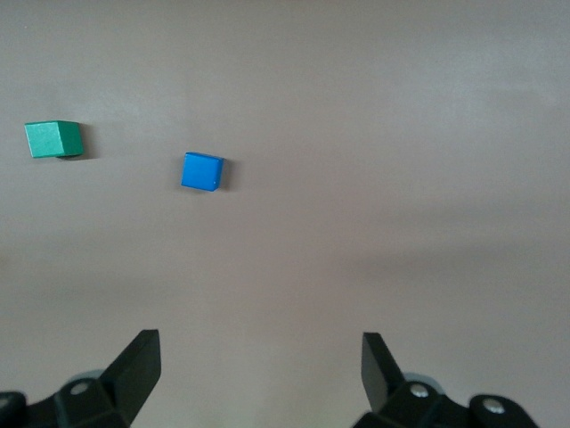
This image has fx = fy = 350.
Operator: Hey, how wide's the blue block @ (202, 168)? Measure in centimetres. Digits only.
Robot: 5.3
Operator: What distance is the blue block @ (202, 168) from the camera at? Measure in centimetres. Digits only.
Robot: 50.2
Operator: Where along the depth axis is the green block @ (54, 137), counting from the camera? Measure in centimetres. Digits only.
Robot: 48.8
